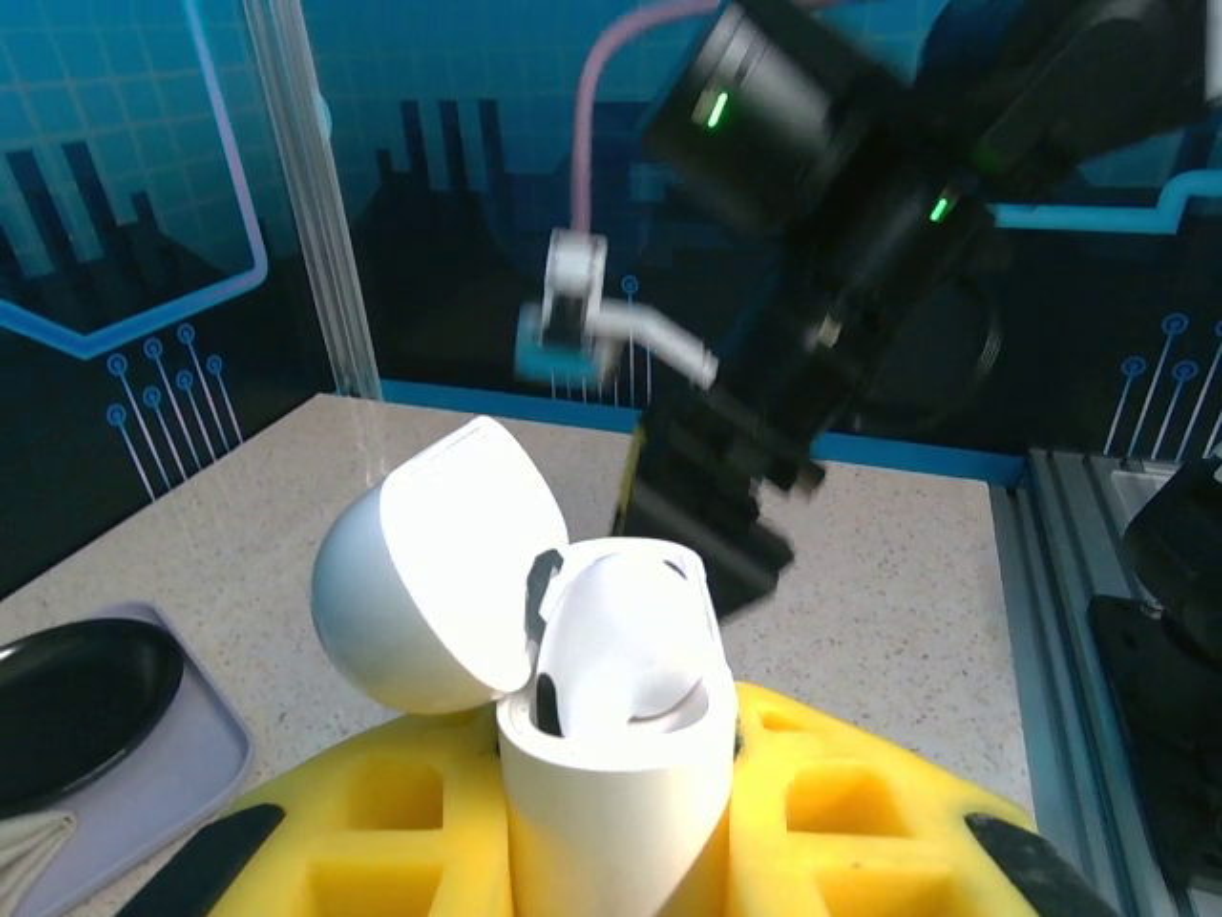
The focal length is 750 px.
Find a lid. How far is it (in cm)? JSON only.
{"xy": [468, 511], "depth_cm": 7.2}
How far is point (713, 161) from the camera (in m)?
0.245
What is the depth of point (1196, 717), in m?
0.379
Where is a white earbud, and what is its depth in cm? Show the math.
Location: (625, 648)
Edge pixels: (538, 672), (704, 609)
Apparent size = sqrt((704 - 538)^2 + (672 - 609)^2) = 178 px
Actual size: about 1.6 cm
Distance from the camera = focal length * actual size / apparent size = 750 * 1.6 / 178 = 6.7 cm
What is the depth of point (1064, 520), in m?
0.594
